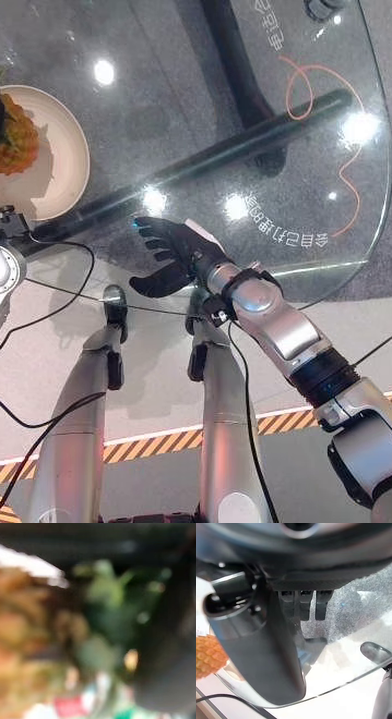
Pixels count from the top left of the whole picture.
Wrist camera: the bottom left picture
| nearer the camera, point 40,608 or point 136,563 | Point 136,563. |
| farther from lens, point 164,591 or point 63,583 | Point 63,583. |
| depth at point 192,632 | 65 mm. |
| point 26,578 depth from viewpoint | 126 mm. |
| distance camera to point 114,573 | 93 mm. |
